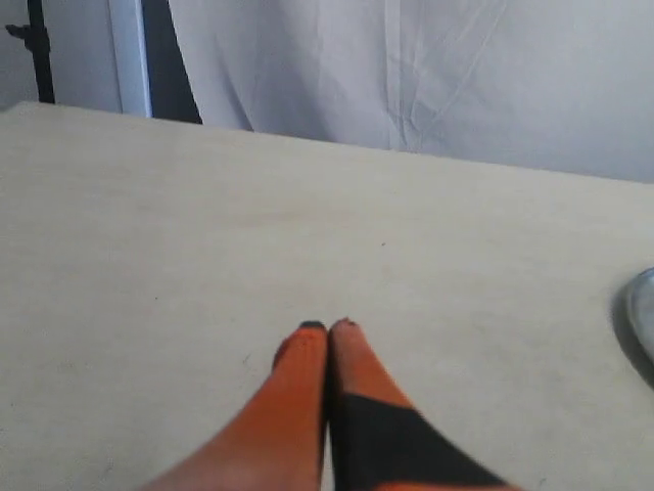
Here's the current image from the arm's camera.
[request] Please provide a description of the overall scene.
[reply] The photo shows a pale, mostly bare tabletop with orange and black gripper fingers extending from the bottom edge. A rounded, silvery object is partly visible at the right, and a light-coloured cloth hangs behind the table. A dark upright pole stands at the upper left.
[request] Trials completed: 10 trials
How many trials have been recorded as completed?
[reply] A total of 10 trials have been completed.
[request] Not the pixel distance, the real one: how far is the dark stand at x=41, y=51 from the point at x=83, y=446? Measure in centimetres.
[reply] 65.8 centimetres
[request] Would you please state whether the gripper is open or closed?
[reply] The gripper appears to be closed, as the tips of its fingers are together.
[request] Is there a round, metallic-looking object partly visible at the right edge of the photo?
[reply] Yes, part of a rounded, silvery object is visible at the right edge.
